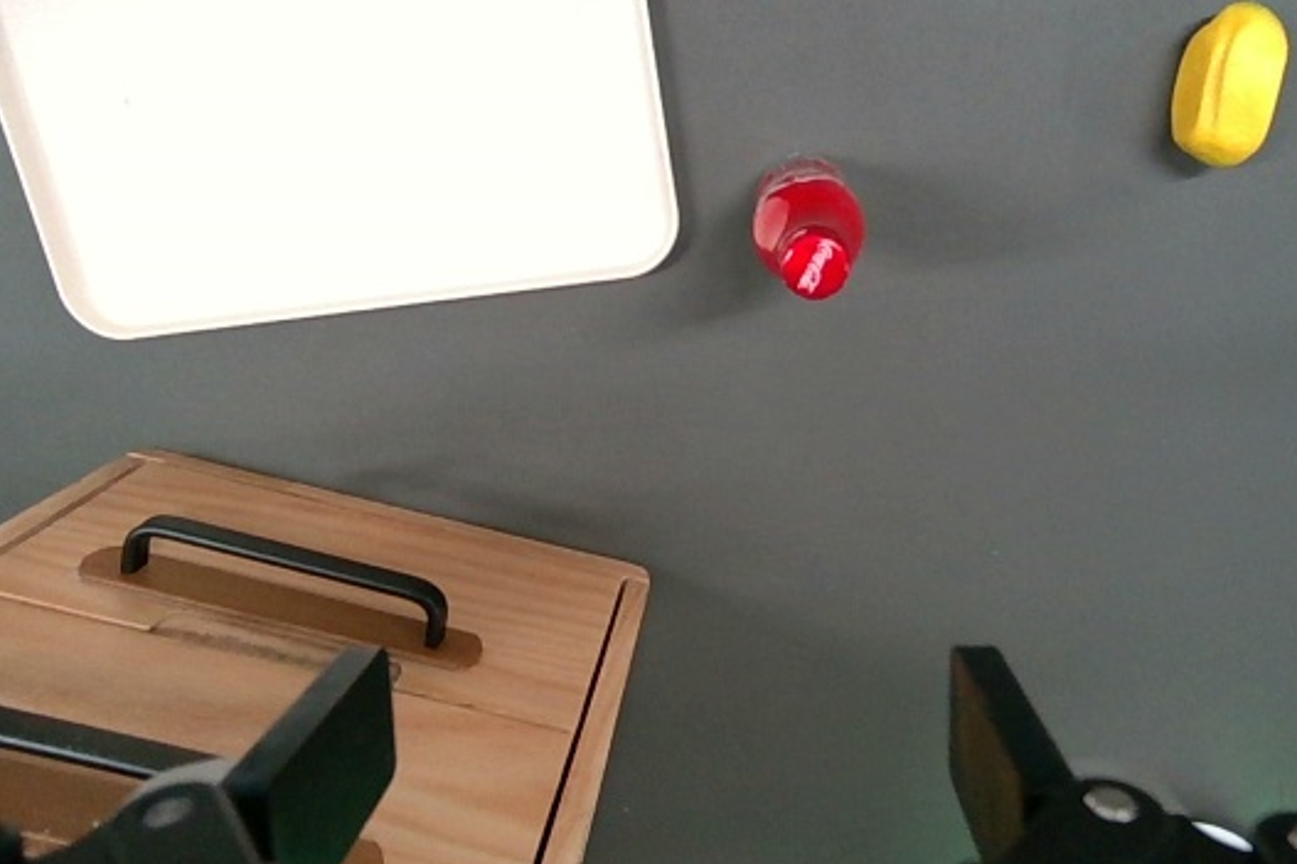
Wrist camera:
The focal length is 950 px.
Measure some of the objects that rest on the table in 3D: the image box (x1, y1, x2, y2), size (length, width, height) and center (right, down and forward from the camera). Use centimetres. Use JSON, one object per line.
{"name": "red bottle", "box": [753, 155, 866, 300], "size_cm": [4.6, 4.4, 18.0], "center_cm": [7.3, -10.8, 44.0]}
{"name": "yellow plastic object", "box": [1171, 2, 1290, 167], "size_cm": [7.9, 4.1, 4.6], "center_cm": [29.6, -18.0, 45.8]}

